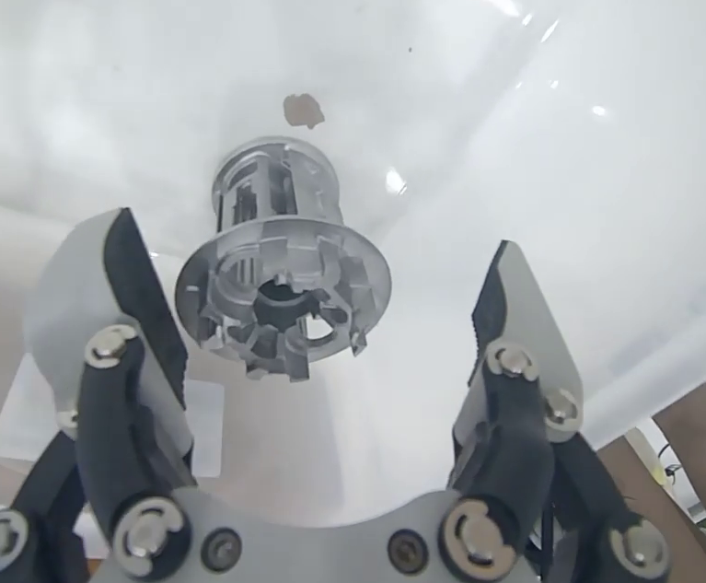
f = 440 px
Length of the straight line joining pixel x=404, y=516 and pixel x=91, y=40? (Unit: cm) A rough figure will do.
14cm
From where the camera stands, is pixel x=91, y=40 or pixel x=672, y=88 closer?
pixel x=91, y=40
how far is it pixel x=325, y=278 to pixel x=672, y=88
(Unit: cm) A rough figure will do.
15cm
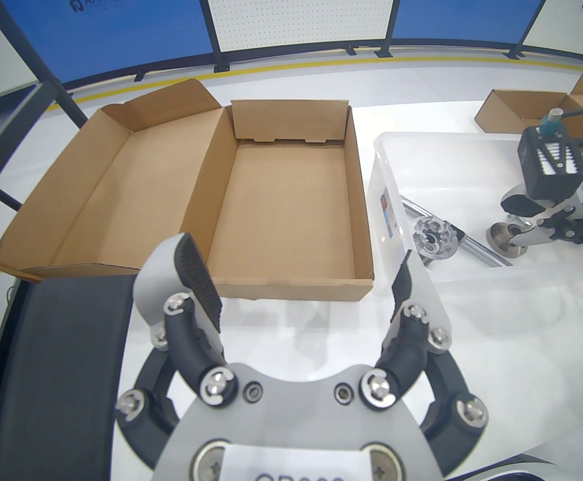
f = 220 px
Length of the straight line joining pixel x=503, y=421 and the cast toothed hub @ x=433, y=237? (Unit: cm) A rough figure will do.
21cm
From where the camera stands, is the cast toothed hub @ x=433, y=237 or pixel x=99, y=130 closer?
the cast toothed hub @ x=433, y=237
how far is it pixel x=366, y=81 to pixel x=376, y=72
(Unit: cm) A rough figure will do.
16cm
